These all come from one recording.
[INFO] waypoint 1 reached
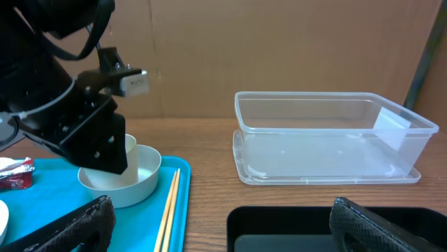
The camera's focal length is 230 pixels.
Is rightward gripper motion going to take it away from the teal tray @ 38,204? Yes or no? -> Yes
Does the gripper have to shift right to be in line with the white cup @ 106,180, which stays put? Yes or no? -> No
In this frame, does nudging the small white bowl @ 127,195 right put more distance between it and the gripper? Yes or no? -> No
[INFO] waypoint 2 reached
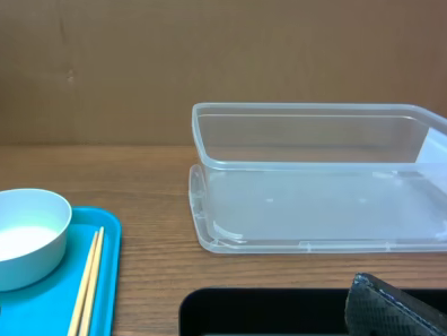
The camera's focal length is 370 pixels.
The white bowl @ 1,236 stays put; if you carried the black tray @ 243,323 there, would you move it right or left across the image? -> Left
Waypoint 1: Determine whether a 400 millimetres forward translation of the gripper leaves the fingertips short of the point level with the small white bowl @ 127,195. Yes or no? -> No
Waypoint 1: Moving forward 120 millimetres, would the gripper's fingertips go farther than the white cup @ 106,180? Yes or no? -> No
